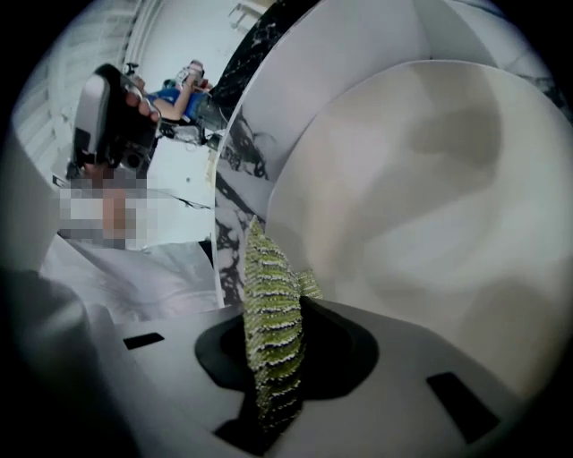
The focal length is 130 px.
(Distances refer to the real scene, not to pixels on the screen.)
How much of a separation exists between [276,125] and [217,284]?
17.9cm

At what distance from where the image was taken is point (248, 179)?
0.185 metres

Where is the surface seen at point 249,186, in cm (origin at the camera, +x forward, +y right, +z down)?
(17.9, -5.7, -6.1)

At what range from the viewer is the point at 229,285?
10.6 centimetres

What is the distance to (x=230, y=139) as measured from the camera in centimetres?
13.4

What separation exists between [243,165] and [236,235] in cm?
10.4

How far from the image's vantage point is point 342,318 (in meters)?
0.069

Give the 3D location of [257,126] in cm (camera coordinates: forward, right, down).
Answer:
(13.1, -3.7, -11.9)

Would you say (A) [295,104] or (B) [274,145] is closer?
(A) [295,104]

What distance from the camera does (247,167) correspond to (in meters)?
0.179

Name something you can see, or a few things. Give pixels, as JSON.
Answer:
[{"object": "green scrubber", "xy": [269, 304]}]

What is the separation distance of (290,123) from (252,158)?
0.067 m

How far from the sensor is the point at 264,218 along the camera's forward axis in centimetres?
16.9

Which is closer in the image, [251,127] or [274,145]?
[251,127]

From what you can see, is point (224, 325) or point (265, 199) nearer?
point (224, 325)

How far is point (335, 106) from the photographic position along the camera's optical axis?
0.381 ft

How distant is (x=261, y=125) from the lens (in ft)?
0.432

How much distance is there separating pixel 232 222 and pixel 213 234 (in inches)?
0.96
